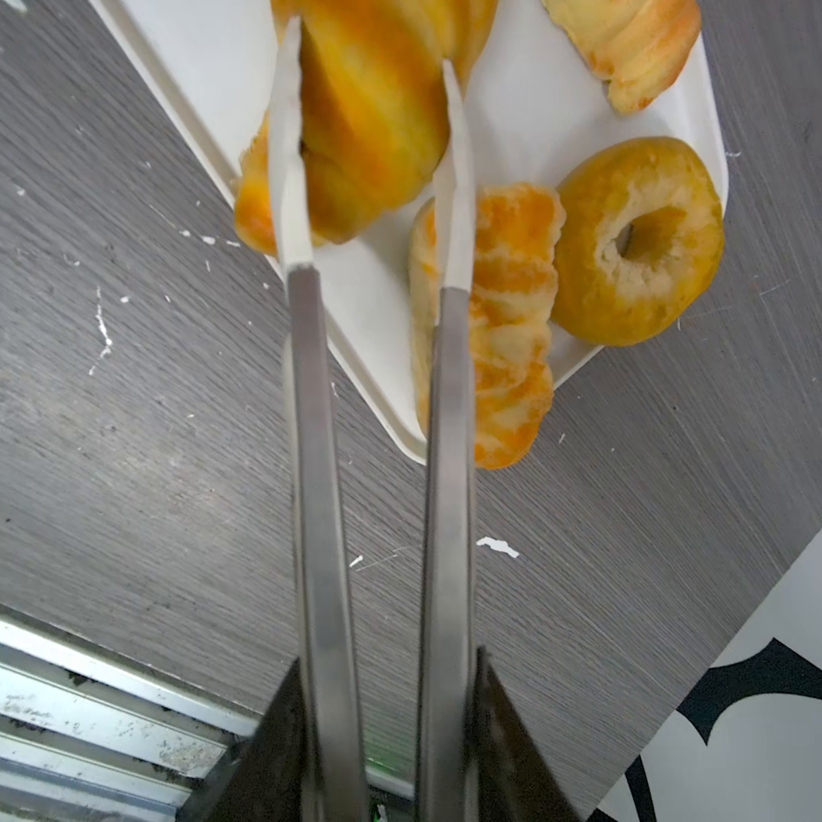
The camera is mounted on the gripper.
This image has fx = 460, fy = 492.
In camera terms, does the TCP go up or down to point at the twisted pastry at [495, 334]?
Up.
Distance and direction, both horizontal and vertical, from the gripper's aim to the tray at [373, 320]?
Left 0.2 in, up 1.1 in.
Give me the in-plane correction for aiming the gripper at the croissant at [373, 120].
Left 0.1 in, up 3.9 in.
In the camera's picture, would you move the gripper up or down to point at the bagel at [637, 242]?
Up.
Lateral shift needed to align the end effector with the twisted pastry at [495, 334]?
Right 1.8 in.
